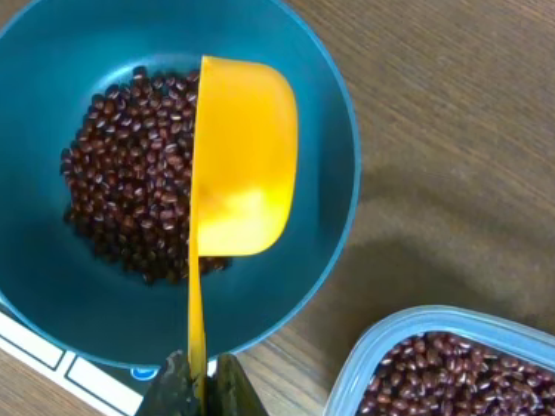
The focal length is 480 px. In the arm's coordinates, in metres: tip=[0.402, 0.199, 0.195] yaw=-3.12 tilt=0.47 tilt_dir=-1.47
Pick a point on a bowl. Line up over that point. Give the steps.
Bowl: pixel (151, 14)
Spot straight below the gripper: (222, 280)
Gap right in the image ≈ -0.033 m
Gap up in the image ≈ 0.128 m
Image right, in the arm's axes = (cos(yaw), sin(yaw)) = (cos(-3.12), sin(-3.12)) = (-1.000, -0.022)
Image up, in the arm's axes = (-sin(yaw), cos(yaw)) = (0.022, -1.000)
Move = gap right × image right + gap up × image up = -0.033 × (-1.000, -0.022) + 0.128 × (0.022, -1.000) = (0.036, -0.127) m
Goal = tip + move = (0.402, 0.199) + (0.036, -0.127) = (0.438, 0.072) m
Length of the move = √(0.036² + (-0.127)²) = 0.132 m
Already lined up (within 0.02 m)? 0.132 ≥ 0.02, so no
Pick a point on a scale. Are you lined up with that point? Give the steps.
Scale: pixel (110, 387)
Spot straight below the gripper: (222, 280)
Gap right in the image ≈ -0.066 m
Gap up in the image ≈ -0.069 m
Image right, in the arm's axes = (cos(yaw), sin(yaw)) = (cos(-3.12), sin(-3.12)) = (-1.000, -0.022)
Image up, in the arm's axes = (-sin(yaw), cos(yaw)) = (0.022, -1.000)
Move = gap right × image right + gap up × image up = -0.066 × (-1.000, -0.022) + (-0.069) × (0.022, -1.000) = (0.064, 0.070) m
Goal = tip + move = (0.402, 0.199) + (0.064, 0.070) = (0.466, 0.269) m
Length of the move = √(0.064² + 0.070²) = 0.095 m
Lined up (within 0.02 m)? 0.095 ≥ 0.02, so no
